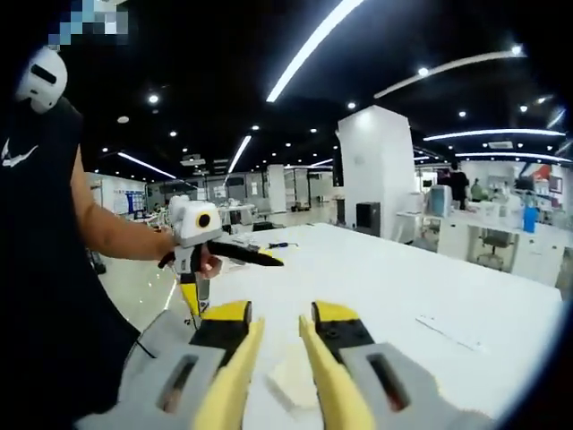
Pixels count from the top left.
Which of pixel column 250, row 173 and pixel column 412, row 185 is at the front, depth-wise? pixel column 412, row 185
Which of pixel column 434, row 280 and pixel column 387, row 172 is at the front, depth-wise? pixel column 434, row 280
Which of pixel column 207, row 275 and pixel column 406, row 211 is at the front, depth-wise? pixel column 207, row 275
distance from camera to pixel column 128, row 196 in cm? 506 cm
